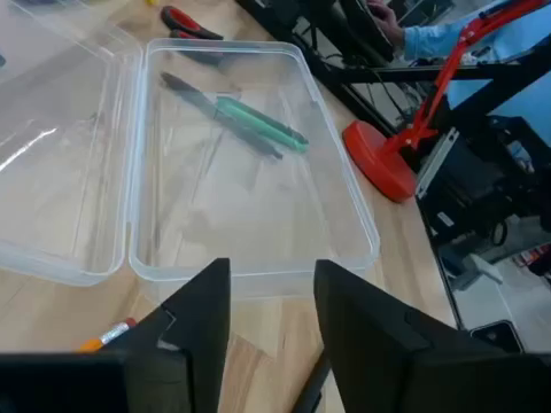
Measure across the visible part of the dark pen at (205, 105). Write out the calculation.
True span: about 14.3 cm
Edge pixels: (162, 74), (280, 159)
Apparent span = sqrt((280 - 162)^2 + (159 - 74)^2) = 145 px
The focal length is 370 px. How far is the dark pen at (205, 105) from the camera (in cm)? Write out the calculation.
Distance from the camera = focal length * true span / apparent span = 370 * 14.3 / 145 = 36.5 cm
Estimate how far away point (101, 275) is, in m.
0.187
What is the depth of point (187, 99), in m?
0.338
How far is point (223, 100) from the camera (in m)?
0.365
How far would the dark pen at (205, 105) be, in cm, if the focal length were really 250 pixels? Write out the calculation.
Distance from the camera = focal length * true span / apparent span = 250 * 14.3 / 145 = 24.7 cm
